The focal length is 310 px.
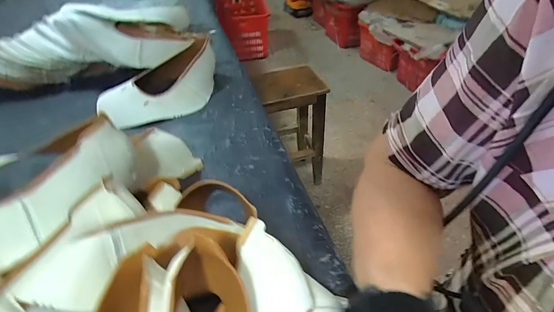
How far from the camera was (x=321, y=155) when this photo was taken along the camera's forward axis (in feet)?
3.971

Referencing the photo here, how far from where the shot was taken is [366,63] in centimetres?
167.0

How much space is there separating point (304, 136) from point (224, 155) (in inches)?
31.61

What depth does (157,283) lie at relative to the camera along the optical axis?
240 millimetres

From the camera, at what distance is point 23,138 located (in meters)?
0.568

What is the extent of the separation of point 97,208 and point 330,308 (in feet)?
0.701

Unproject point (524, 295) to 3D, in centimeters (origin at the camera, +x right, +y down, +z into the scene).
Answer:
(16.5, 9.3, 21.0)

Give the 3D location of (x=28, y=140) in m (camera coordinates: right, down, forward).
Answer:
(-0.448, -0.027, 0.568)

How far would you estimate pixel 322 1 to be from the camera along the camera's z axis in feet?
4.822

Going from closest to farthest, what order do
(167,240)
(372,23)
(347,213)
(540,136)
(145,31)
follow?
1. (540,136)
2. (167,240)
3. (145,31)
4. (347,213)
5. (372,23)

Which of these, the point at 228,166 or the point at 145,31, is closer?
the point at 228,166

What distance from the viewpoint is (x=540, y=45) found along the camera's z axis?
16.8cm

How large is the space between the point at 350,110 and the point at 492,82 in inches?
54.31

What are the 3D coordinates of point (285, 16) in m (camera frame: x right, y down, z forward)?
(0.048, -0.790, 1.781)

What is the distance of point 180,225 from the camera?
294 mm

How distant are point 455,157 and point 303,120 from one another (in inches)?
38.69

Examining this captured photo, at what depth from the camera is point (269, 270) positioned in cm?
24.7

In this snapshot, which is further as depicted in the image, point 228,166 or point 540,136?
point 228,166

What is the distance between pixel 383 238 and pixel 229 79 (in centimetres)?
47.3

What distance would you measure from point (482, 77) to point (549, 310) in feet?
0.490

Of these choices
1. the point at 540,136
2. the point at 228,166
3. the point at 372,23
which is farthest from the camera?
the point at 372,23

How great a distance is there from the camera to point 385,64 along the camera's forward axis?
1.638 meters

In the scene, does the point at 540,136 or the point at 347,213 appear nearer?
the point at 540,136
